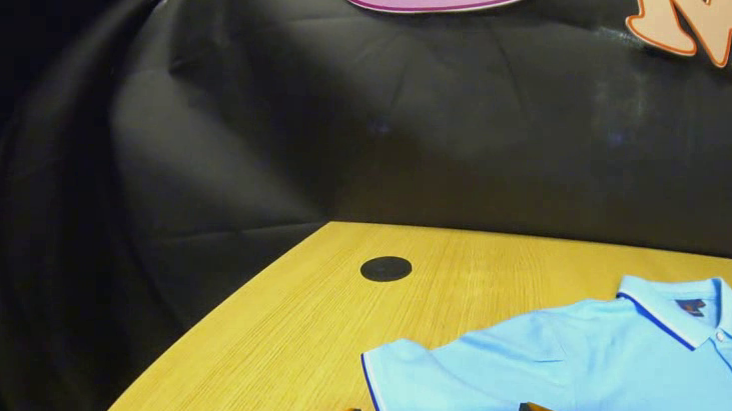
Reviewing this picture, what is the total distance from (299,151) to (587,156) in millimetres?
374

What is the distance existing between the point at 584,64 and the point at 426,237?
0.32 meters

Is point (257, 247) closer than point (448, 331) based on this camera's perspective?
No

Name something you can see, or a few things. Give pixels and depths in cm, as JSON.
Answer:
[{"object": "wooden table", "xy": [276, 333], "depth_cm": 22.2}, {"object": "light blue polo shirt", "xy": [608, 374], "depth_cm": 13.7}]

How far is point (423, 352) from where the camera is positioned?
0.18 m

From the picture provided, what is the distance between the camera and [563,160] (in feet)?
1.09

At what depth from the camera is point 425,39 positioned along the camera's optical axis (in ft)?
1.12

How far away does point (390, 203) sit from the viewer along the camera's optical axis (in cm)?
43.7

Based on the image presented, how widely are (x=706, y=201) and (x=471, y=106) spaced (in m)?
0.36

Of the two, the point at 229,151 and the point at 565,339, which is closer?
the point at 565,339

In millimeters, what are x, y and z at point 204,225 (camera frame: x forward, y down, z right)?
(480, 22, -266)

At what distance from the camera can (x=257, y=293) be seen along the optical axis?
11.31 inches

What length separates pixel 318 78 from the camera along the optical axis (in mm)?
398

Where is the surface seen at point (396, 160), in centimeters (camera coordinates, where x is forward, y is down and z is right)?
(41.0, -6.6, 3.6)

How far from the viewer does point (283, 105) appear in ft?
1.39

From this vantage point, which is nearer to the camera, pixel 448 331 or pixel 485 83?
pixel 448 331

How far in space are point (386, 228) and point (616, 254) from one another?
0.31 m

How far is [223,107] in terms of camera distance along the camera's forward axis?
1.413 ft
